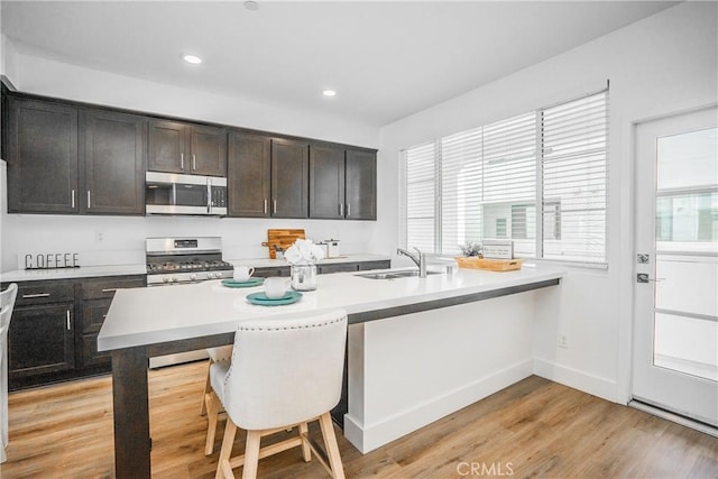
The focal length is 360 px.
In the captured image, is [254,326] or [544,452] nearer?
[254,326]

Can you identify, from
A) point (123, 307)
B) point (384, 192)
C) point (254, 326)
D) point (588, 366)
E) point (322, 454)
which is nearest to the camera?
point (254, 326)

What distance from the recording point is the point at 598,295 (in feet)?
9.30

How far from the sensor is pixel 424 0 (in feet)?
7.67

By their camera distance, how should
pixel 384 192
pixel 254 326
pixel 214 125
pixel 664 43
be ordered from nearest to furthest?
pixel 254 326, pixel 664 43, pixel 214 125, pixel 384 192

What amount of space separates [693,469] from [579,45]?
2939 millimetres

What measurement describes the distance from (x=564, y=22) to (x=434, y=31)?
91 centimetres

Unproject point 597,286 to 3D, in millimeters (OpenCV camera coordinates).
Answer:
(1874, 370, 2842)

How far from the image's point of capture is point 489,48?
2.93 meters

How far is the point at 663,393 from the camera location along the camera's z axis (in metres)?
2.52

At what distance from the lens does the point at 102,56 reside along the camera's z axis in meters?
3.08

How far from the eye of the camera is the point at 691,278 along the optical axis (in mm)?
2402

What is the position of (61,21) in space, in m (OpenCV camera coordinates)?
(-2.12, -1.55, 2.57)

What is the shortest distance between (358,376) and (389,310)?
1.70 feet

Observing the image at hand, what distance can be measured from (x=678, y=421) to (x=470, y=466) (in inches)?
61.4

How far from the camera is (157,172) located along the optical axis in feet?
11.6

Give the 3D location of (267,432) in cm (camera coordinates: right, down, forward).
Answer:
(-39, 82, 153)

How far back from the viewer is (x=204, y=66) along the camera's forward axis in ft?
10.7

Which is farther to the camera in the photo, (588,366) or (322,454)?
(588,366)

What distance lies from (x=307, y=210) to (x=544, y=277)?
2.74 m

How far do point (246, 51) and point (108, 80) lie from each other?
1533 millimetres

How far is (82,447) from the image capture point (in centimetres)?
213

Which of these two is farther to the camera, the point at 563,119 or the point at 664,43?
the point at 563,119
